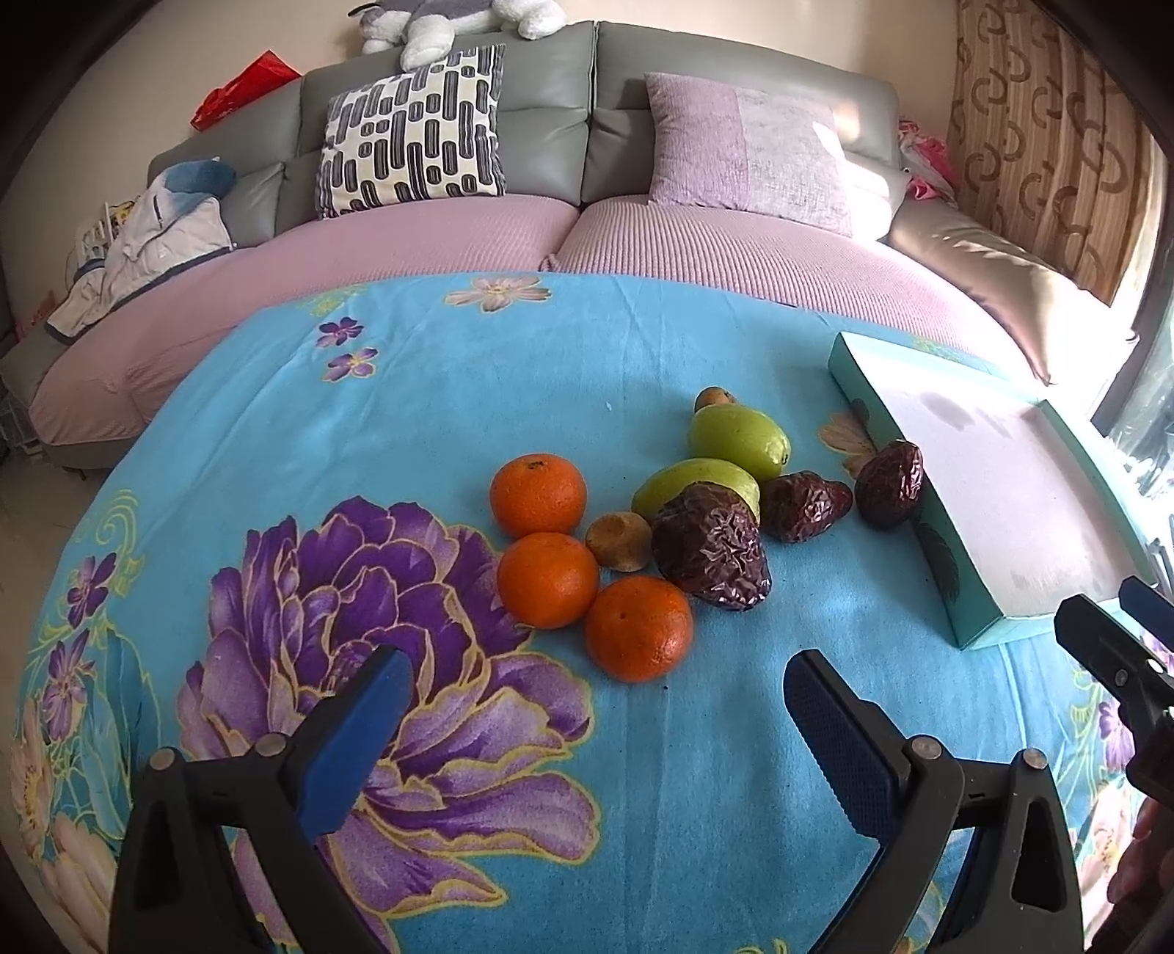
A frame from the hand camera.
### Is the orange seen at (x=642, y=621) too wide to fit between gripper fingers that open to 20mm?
yep

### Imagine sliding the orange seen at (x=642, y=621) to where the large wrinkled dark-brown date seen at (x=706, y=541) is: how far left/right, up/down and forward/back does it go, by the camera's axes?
right 20mm, up 25mm, forward 1mm

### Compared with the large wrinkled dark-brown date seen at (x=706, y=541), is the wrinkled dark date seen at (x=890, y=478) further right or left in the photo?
right

